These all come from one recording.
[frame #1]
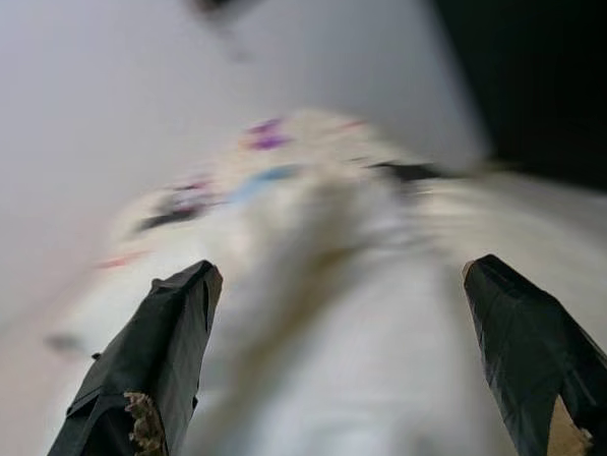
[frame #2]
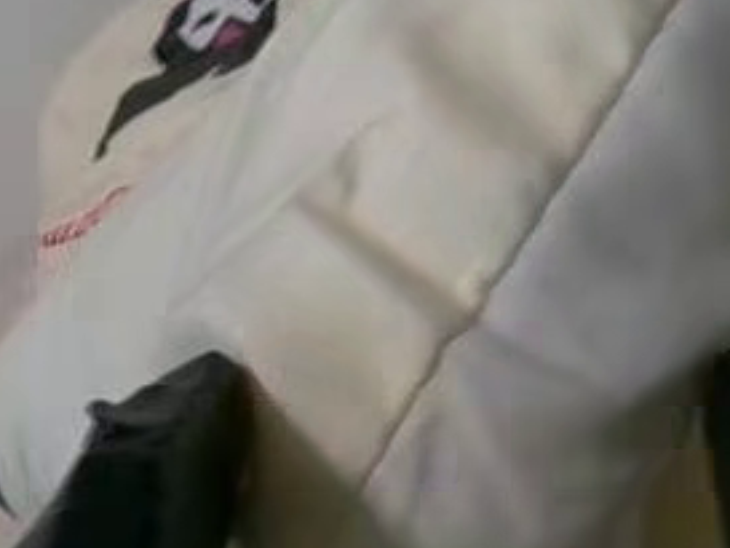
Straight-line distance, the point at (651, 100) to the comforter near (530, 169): 1.6 cm.
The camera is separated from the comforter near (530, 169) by 10.3 cm.
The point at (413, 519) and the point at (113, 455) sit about 2.7 cm from each other.
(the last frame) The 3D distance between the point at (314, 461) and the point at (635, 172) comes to 4.2 cm.
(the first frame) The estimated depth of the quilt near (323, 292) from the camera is 23.6 cm.
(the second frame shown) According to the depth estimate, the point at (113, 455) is 8.4 cm from the camera.
